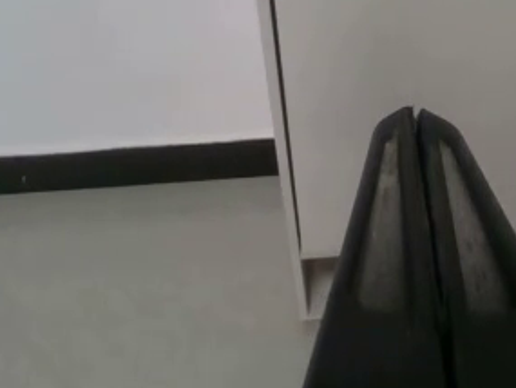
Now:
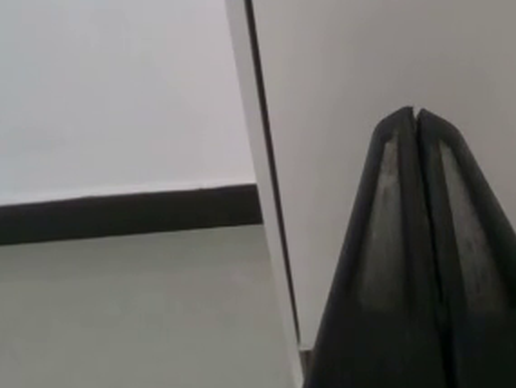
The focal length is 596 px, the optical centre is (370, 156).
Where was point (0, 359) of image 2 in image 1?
[49, 281]
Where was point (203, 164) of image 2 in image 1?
[220, 119]
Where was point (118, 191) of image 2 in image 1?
[146, 143]
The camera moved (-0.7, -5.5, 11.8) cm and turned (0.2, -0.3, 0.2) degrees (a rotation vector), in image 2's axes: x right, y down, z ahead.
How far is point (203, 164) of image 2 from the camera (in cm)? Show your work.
Same point in image 1: (220, 119)
Lens distortion: small
Corrected for the turn = (220, 119) rotated by (-0.2, 0.3, -0.2) degrees = (223, 122)
Parallax in y = 122 - 164 = -42 px
Pixels from centre = 122 - 156 = -34 px
Depth = (focal length * move down - pixels from centre * move ahead) / parallax = (596 * (-5.5) - (-34) * 11.8) / (-42) = (-3278 - (-401.2)) / (-42) = -2876.8 / (-42) = 68.5 cm
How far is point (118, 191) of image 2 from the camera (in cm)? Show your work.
Same point in image 1: (146, 143)
Lens distortion: small
Corrected for the turn = (146, 143) rotated by (-0.2, 0.3, -0.2) degrees = (150, 146)
Parallax in y = 146 - 191 = -45 px
Pixels from centre = 146 - 156 = -10 px
Depth = (focal length * move down - pixels from centre * move ahead) / parallax = (596 * (-5.5) - (-10) * 11.8) / (-45) = (-3278 - (-118)) / (-45) = -3160 / (-45) = 70.2 cm
